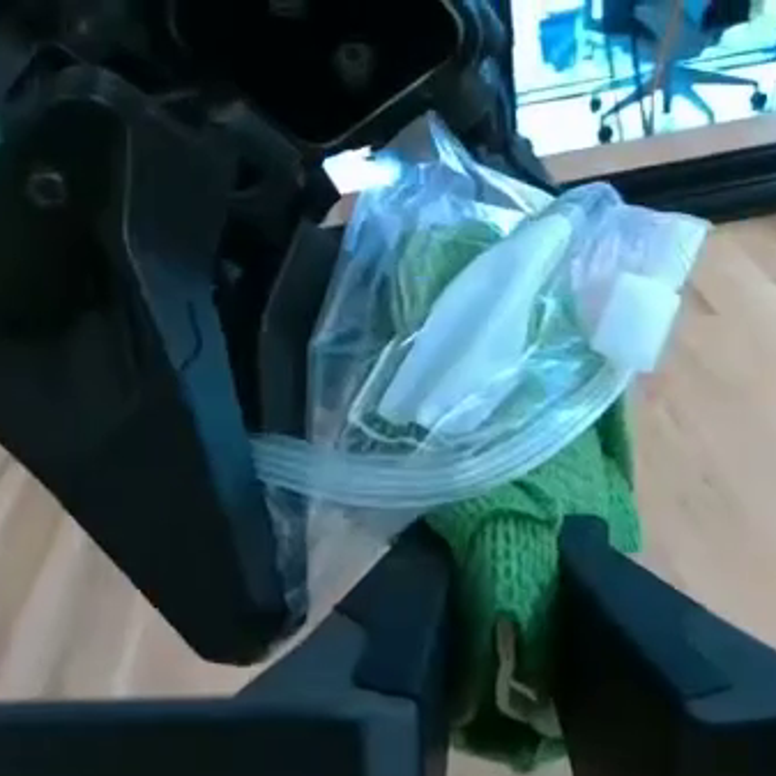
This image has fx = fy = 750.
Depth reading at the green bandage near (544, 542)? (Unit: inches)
3.6 inches
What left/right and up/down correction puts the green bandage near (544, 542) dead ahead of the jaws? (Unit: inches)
right: 0.1 inches / up: 0.4 inches
